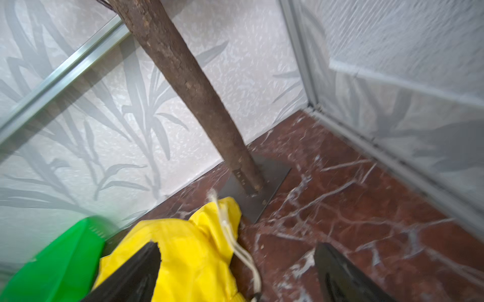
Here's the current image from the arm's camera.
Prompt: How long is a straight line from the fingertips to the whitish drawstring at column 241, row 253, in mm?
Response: Around 258 mm to the whitish drawstring at column 241, row 253.

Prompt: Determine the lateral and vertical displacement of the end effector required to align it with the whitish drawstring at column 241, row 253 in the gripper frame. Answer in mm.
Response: Shift 5 mm right and 215 mm down.

